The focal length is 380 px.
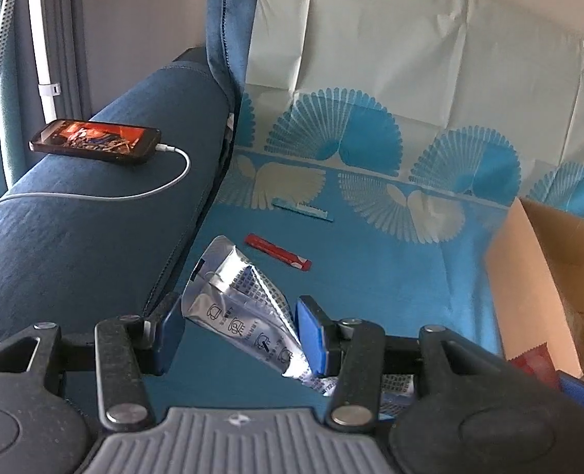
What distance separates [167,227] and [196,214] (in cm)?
12.2

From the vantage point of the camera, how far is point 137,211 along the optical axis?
0.390 meters

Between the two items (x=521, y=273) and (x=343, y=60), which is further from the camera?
(x=343, y=60)

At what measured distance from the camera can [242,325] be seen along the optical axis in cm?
14.7

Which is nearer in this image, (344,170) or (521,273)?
(521,273)

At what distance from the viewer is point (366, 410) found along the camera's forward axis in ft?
0.215

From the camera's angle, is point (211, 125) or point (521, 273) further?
point (211, 125)

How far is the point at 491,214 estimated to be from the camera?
2.496ft

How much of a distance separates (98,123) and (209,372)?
0.351 m

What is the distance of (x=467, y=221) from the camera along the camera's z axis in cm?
73.0

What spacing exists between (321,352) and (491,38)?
30.87 inches

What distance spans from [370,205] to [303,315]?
61.6 centimetres

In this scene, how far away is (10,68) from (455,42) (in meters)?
0.931

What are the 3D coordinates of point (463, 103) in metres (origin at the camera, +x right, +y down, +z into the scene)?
(0.358, -0.262, 0.692)

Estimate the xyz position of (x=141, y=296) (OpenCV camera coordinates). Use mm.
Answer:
(-170, 70, 408)

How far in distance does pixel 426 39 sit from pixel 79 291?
71.2 cm

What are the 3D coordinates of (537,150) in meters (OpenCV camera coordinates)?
(0.568, -0.180, 0.723)

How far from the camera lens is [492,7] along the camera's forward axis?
1.953 ft

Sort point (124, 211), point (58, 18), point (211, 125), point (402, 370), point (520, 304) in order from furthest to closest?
point (58, 18)
point (211, 125)
point (520, 304)
point (124, 211)
point (402, 370)

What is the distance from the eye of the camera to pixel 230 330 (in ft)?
0.480

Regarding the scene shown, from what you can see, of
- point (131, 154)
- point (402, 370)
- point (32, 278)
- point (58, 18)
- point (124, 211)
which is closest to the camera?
point (402, 370)

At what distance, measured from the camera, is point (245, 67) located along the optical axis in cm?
67.8

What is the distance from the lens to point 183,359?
42.4cm
